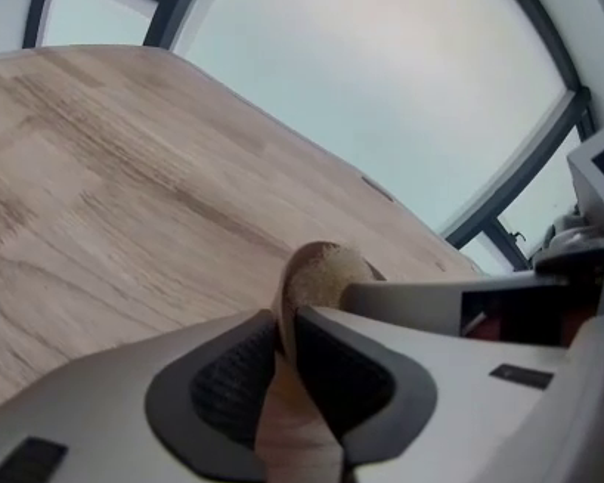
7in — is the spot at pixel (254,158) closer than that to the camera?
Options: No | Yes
No

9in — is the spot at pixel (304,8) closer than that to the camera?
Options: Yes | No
No

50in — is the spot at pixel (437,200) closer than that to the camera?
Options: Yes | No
Yes

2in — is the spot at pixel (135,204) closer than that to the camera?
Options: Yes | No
No

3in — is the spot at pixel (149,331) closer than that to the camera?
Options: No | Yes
No

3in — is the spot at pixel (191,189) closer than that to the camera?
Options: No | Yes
No

